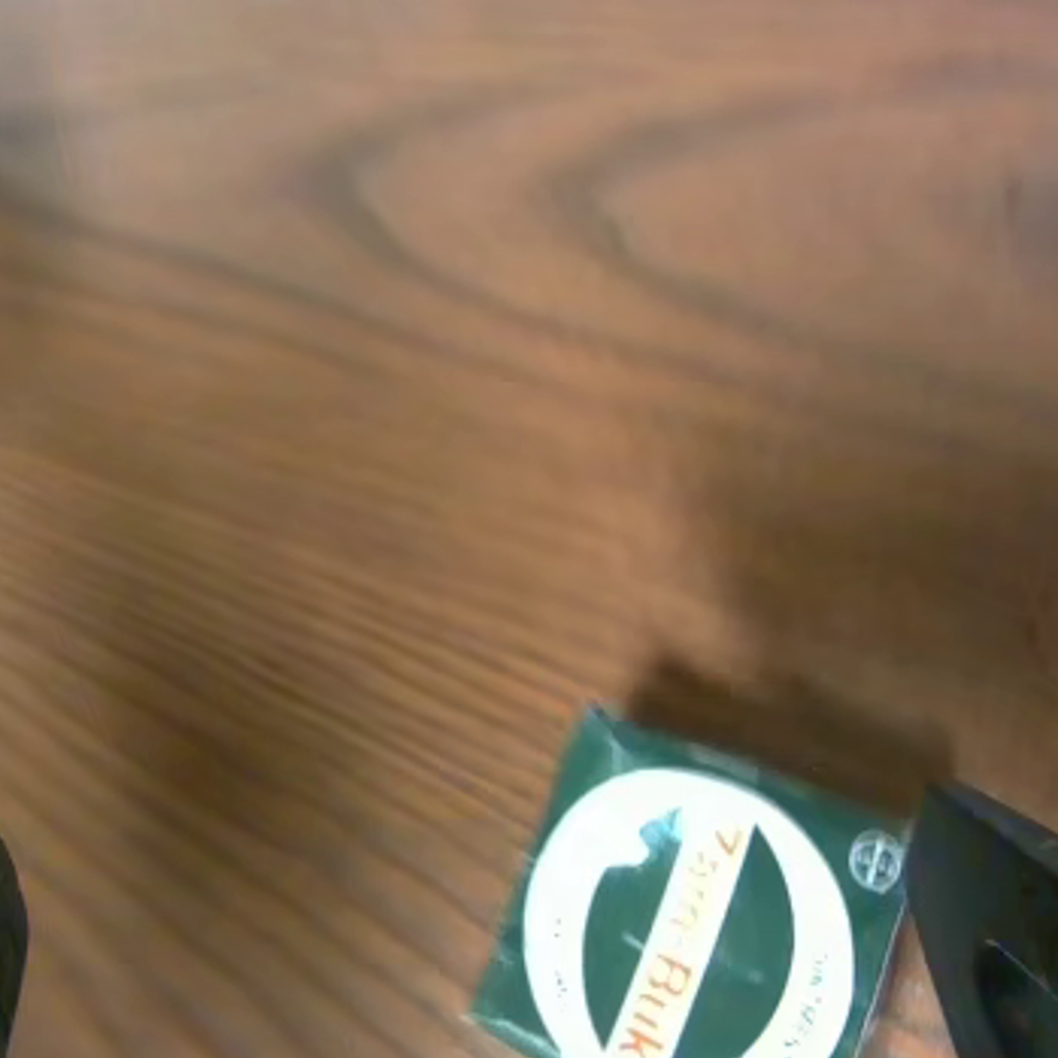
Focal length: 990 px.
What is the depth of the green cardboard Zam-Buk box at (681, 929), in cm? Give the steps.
Physical size ≈ 6.0 cm
Edge pixels: (525, 872), (875, 1001)
Apparent size = √((875 - 525)² + (1001 - 872)²) = 373 px
Distance = focal length · physical size / apparent size = 990 · 6.0 / 373 = 15.9 cm
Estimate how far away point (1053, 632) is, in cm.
17.4
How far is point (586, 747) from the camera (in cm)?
18.3
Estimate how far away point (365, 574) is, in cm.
24.7
